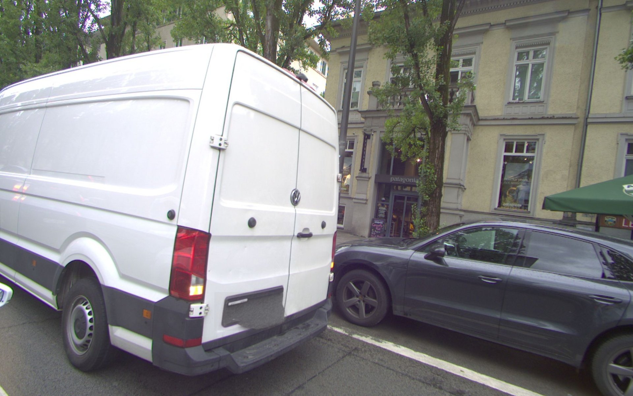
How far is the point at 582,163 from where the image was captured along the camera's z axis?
12335mm

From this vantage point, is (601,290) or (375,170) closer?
(601,290)

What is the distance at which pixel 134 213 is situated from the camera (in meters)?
2.28

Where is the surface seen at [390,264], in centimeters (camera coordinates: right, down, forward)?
(93, 71, 417)

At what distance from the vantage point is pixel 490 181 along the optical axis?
13.9 metres

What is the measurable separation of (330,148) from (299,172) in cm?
63

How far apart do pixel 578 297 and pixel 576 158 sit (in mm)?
12166

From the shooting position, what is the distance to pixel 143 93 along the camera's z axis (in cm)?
248

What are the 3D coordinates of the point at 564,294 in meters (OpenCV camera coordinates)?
(2.48, 0.85, 3.27)

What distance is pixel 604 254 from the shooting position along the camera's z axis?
10.7ft

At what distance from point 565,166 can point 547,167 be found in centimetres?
58

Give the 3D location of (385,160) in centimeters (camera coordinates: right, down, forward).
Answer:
(342, -226, 1648)

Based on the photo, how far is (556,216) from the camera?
41.4ft

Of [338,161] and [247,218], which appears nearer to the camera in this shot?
[247,218]

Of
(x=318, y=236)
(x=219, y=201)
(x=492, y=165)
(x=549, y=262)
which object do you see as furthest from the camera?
(x=492, y=165)

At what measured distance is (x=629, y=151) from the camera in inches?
463

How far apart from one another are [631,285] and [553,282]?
62cm

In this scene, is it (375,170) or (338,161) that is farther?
(375,170)

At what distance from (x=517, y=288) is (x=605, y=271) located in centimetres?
81

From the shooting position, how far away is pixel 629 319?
9.58ft

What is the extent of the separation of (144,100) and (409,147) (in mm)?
9205

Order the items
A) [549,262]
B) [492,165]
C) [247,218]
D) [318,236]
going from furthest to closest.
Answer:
[492,165], [549,262], [318,236], [247,218]

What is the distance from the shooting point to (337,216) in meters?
3.44
